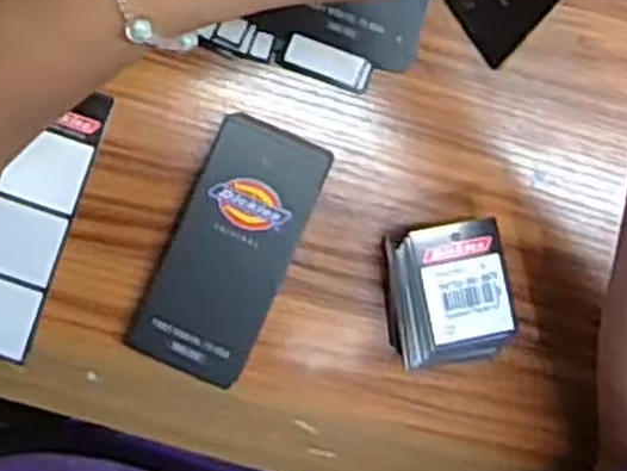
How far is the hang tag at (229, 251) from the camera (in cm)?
40.2
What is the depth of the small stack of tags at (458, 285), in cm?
39.6
